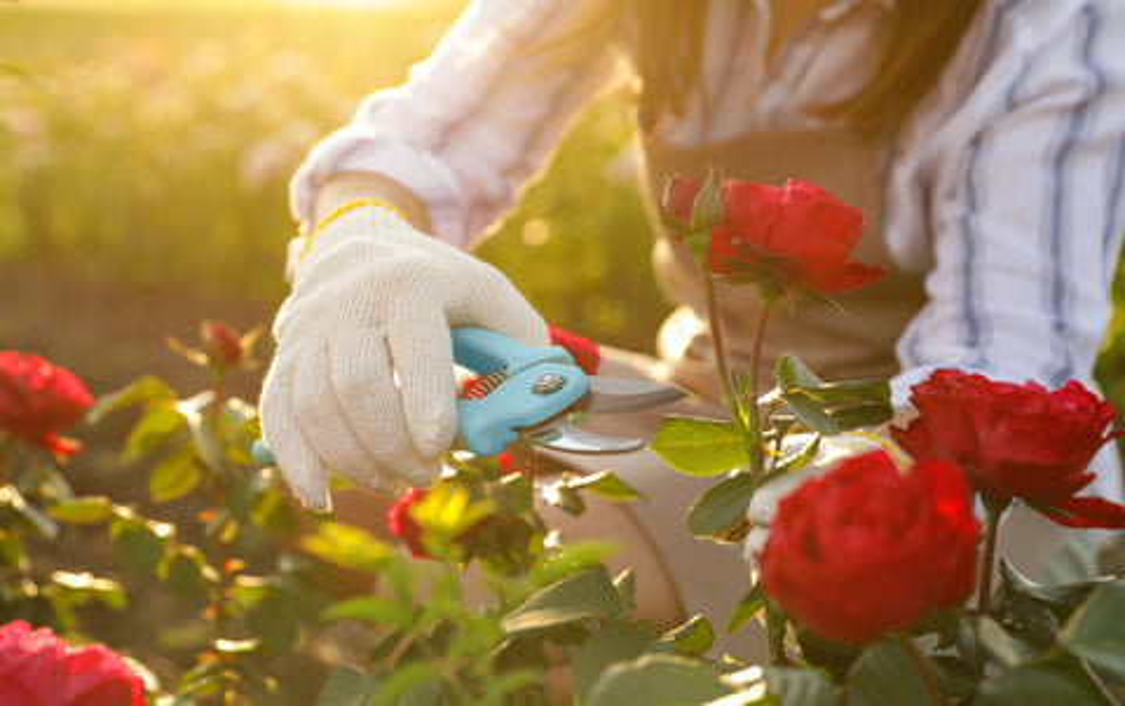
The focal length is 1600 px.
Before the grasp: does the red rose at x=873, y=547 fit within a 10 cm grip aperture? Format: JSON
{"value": true}
